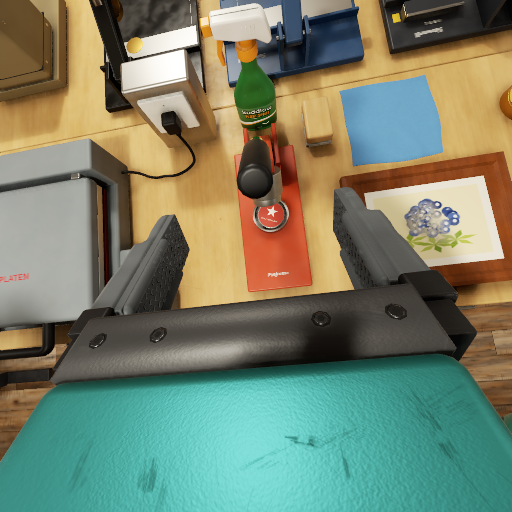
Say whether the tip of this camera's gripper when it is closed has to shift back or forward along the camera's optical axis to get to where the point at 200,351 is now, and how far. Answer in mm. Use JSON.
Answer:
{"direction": "back", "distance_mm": 93}

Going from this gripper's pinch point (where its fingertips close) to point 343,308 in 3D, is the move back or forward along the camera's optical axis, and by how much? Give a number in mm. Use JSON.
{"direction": "back", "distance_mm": 90}

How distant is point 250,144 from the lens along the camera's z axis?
0.774 feet

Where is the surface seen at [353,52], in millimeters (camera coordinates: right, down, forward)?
(209, -436, 521)

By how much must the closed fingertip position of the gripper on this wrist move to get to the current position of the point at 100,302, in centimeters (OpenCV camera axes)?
(-6.0, 3.9, -5.7)

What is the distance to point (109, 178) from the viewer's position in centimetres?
50.4

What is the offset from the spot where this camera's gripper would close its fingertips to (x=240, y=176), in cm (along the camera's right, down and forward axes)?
(-1.2, -4.1, 3.8)

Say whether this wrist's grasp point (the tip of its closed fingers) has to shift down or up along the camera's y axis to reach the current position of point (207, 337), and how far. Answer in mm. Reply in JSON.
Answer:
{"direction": "down", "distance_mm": 42}

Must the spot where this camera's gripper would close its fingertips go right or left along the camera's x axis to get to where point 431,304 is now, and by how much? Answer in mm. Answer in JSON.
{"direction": "right", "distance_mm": 51}

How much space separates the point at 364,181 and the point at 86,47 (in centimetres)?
78.9

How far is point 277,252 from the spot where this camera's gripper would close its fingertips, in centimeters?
34.3

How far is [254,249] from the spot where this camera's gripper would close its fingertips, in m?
0.347

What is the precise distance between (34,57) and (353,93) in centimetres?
72.7

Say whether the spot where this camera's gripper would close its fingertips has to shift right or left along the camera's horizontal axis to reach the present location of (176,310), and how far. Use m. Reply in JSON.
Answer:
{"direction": "left", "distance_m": 0.023}

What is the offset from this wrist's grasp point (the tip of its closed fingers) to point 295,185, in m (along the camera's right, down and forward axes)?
(0.082, -0.125, 0.352)

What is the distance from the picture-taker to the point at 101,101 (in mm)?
613

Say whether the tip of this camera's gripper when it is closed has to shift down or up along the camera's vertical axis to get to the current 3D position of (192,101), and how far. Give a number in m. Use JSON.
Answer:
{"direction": "up", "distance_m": 0.257}

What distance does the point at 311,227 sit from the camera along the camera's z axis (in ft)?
1.665

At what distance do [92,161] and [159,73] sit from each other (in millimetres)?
203

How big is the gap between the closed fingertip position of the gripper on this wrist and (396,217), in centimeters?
42.7
